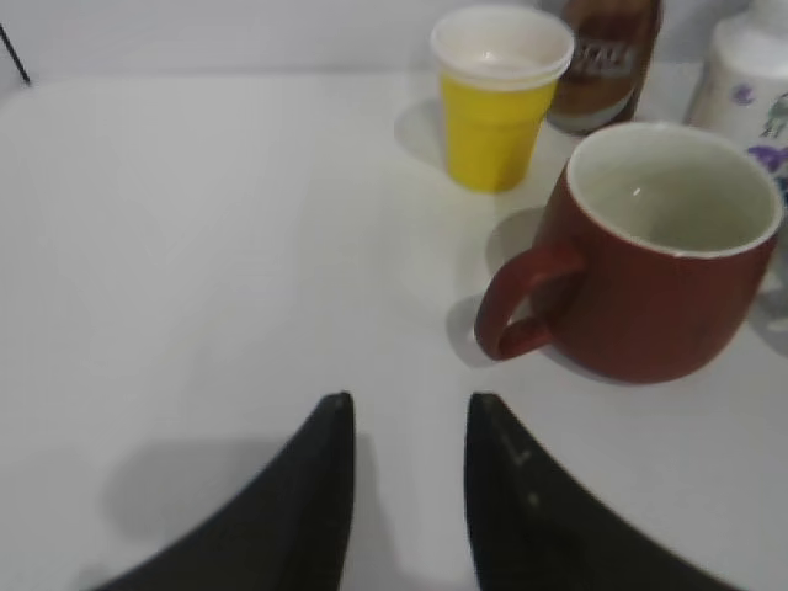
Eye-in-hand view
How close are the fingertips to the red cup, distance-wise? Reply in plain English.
13.2 centimeters, roughly.
